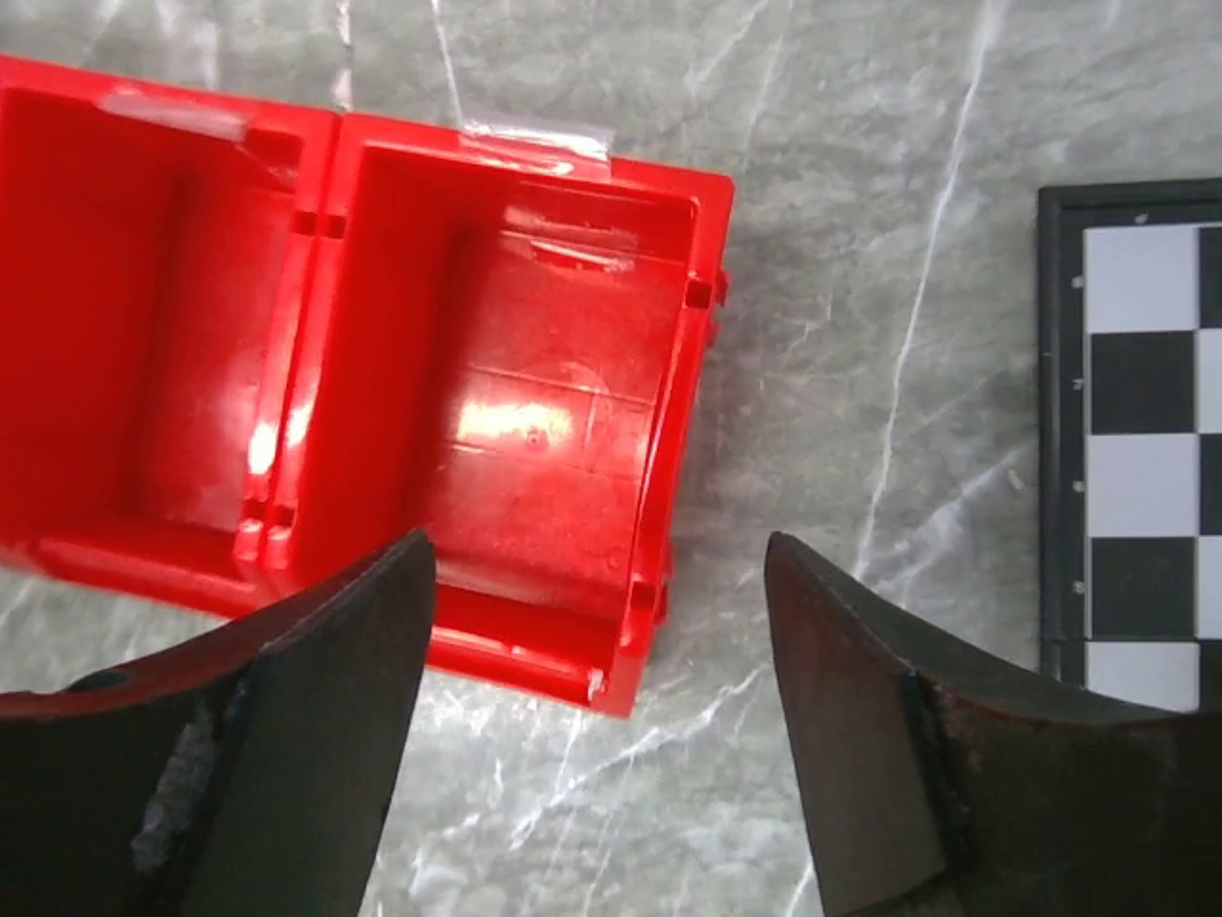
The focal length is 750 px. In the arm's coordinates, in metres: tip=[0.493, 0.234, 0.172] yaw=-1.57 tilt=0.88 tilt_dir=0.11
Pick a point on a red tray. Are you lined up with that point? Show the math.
Red tray: at (302, 339)
Spot straight below the gripper: (640, 517)
Gap right in the picture ~ -0.102 m
Gap up in the picture ~ 0.054 m
Picture right, in the arm's axes = (cos(yaw), sin(yaw)) = (cos(-1.57), sin(-1.57)) = (0.001, -1.000)
Picture up, in the arm's axes = (-sin(yaw), cos(yaw)) = (1.000, 0.001)
Move = gap right * picture right + gap up * picture up = -0.102 * (0.001, -1.000) + 0.054 * (1.000, 0.001) = (0.054, 0.102) m
New position = tip + move = (0.493, 0.234) + (0.054, 0.102) = (0.547, 0.336) m
Length of the move = sqrt(0.054**2 + 0.102**2) = 0.115 m
Lined up (within 0.02 m)? 0.115 >= 0.02, so no
